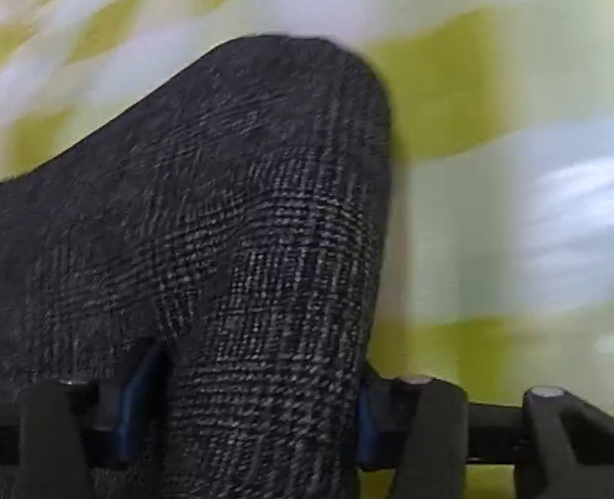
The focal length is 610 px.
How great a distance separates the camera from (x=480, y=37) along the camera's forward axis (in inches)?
7.47

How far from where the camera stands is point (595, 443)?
79mm

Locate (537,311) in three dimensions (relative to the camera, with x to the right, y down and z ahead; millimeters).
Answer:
(58, 16, 144)

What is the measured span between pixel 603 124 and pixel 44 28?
0.374m

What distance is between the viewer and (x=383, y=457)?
0.312 feet

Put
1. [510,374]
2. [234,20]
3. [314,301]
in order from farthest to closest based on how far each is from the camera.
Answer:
[234,20]
[510,374]
[314,301]

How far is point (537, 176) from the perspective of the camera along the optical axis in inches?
6.25

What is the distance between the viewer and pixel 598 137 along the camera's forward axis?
0.154m

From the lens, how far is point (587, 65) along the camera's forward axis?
16.4 centimetres

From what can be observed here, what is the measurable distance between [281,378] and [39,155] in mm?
236

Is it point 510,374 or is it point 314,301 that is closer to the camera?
point 314,301

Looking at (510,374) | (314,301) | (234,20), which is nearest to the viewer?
(314,301)

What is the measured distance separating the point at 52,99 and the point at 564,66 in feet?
0.873

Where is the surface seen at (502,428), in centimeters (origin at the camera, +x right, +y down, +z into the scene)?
(3.2, 2.9, 9.3)

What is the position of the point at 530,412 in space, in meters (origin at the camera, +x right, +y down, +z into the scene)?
(0.035, 0.025, 0.088)

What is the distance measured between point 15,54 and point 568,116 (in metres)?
0.361

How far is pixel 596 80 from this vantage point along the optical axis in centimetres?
16.0

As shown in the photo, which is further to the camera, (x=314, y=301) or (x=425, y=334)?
(x=425, y=334)

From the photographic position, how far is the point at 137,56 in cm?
29.5

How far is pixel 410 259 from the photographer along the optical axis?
0.168m

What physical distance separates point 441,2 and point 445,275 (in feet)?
0.347
